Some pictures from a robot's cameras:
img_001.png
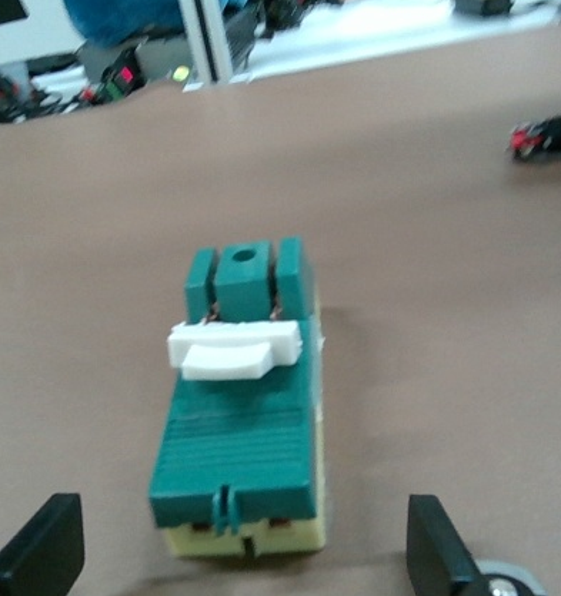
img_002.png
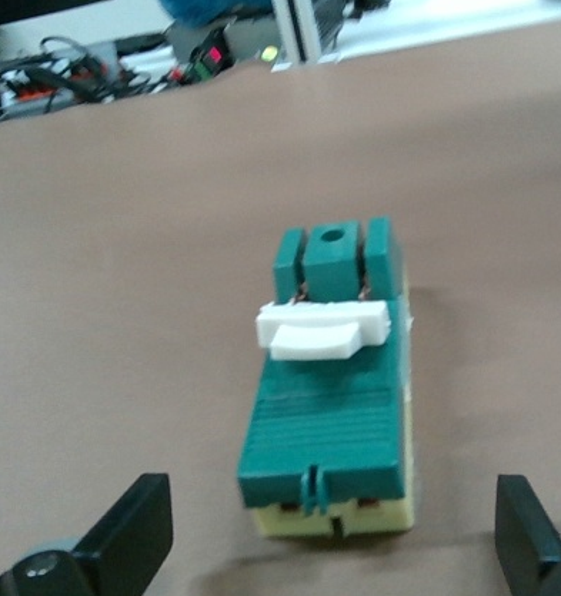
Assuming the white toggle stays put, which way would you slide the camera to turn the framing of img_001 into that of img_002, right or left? left
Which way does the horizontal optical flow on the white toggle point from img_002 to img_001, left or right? left
